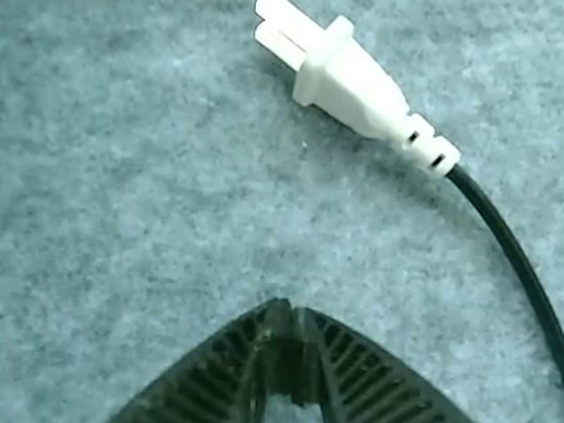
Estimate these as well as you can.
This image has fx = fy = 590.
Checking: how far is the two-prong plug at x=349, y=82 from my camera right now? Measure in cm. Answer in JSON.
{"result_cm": 12.0}

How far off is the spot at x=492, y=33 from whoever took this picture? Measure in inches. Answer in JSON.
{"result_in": 5.5}

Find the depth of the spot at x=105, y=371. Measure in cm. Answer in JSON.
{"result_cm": 13.0}

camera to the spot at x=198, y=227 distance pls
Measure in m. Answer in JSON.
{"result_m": 0.134}

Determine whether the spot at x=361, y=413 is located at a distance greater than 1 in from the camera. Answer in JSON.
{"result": true}

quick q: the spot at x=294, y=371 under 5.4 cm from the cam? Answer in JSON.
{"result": false}

